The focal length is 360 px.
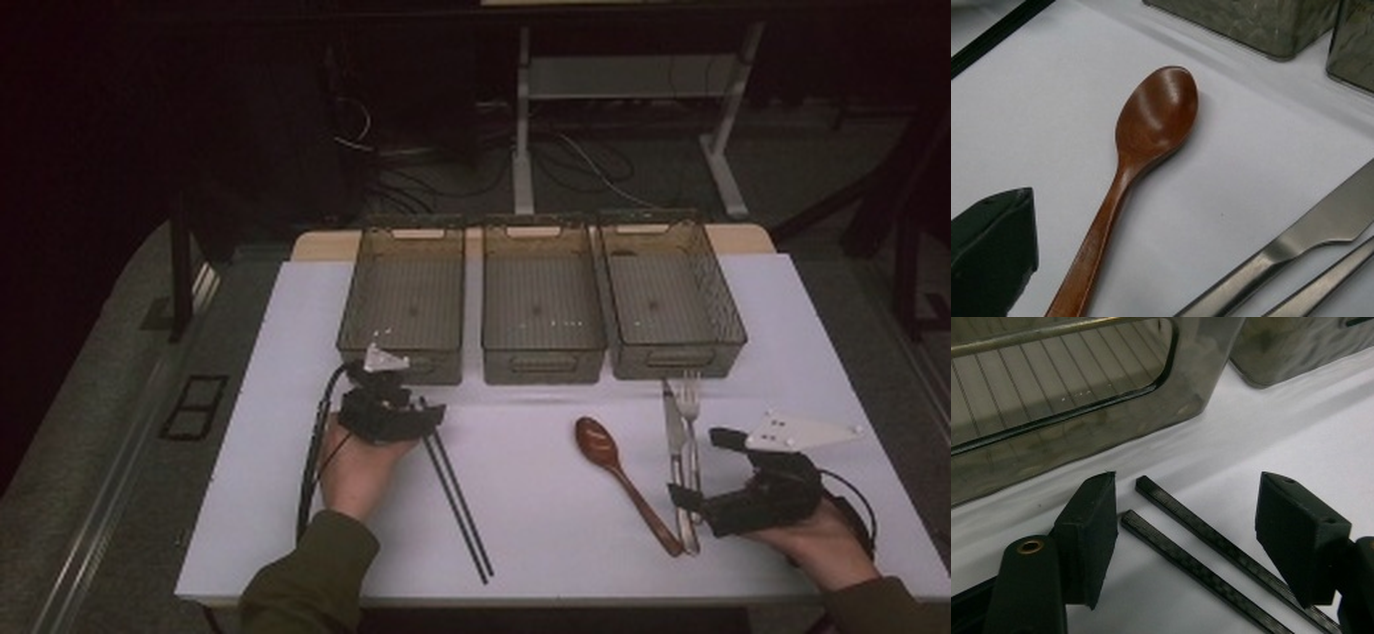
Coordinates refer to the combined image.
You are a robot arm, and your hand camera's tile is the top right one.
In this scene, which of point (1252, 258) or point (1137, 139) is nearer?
point (1252, 258)

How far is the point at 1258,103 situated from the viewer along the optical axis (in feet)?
0.67

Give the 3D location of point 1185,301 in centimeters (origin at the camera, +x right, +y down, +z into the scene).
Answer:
(0.9, 5.5, 13.6)

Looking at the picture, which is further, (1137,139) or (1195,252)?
(1137,139)

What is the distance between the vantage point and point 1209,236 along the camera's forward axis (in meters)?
0.15

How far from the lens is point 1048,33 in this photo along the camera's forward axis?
29.5 centimetres

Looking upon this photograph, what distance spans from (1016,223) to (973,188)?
138 millimetres

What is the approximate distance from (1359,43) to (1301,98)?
39mm

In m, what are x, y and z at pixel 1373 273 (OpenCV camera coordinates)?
(0.079, 0.043, 0.131)

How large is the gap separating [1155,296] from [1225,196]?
0.06 metres

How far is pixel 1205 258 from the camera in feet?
0.48

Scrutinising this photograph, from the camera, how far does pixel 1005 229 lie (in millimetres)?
70

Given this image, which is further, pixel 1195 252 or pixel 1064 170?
pixel 1064 170

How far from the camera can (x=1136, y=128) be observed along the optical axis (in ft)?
0.62

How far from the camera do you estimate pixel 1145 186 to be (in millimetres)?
176

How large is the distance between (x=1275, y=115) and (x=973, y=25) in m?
0.28

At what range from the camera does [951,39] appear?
0.31 meters
